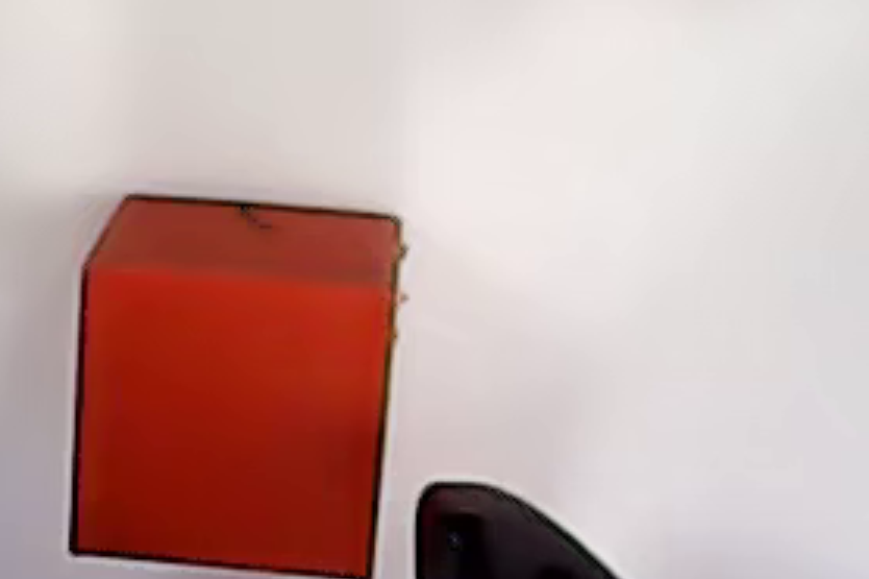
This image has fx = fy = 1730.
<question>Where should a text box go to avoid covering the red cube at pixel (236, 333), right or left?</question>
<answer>Right.</answer>
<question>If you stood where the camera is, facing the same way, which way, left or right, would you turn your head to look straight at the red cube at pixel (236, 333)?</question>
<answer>Left.</answer>
